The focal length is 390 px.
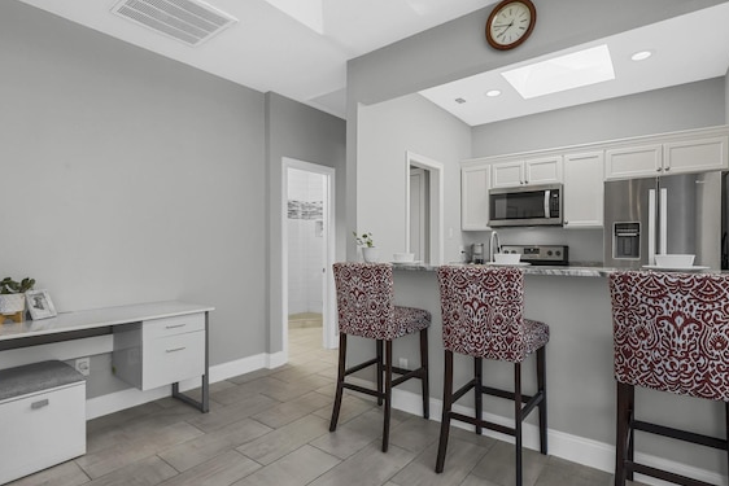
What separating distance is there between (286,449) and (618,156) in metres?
4.13

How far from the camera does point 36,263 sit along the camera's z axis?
2.56 metres

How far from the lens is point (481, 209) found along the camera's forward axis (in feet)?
16.0

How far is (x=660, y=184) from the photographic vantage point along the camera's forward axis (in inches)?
134

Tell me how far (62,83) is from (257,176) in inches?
61.4

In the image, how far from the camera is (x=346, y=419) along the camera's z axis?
272 cm

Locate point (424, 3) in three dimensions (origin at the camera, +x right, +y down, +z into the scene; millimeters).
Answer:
(381, -1499, 2435)

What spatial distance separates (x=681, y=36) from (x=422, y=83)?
2115mm

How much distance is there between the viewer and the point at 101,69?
2.84m

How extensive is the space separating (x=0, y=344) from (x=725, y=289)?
3.62 metres

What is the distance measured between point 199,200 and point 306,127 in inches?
56.4

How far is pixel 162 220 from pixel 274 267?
111 centimetres

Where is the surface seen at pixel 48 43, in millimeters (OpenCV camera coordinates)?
(-2010, -1276, 2604)

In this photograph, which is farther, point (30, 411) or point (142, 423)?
point (142, 423)

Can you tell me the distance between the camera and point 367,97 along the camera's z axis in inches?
122

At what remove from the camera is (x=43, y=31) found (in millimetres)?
2582

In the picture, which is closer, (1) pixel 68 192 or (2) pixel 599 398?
(2) pixel 599 398

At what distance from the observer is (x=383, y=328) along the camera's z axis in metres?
2.32

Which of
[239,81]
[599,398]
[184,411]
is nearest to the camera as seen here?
[599,398]

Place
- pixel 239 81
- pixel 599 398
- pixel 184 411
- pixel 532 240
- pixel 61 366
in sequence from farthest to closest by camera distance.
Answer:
pixel 532 240 > pixel 239 81 > pixel 184 411 > pixel 61 366 > pixel 599 398

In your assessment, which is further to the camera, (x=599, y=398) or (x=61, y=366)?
(x=61, y=366)

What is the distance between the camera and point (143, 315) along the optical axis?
2555 millimetres

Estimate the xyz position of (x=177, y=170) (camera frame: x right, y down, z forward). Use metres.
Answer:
(-1.52, -0.59, 3.27)
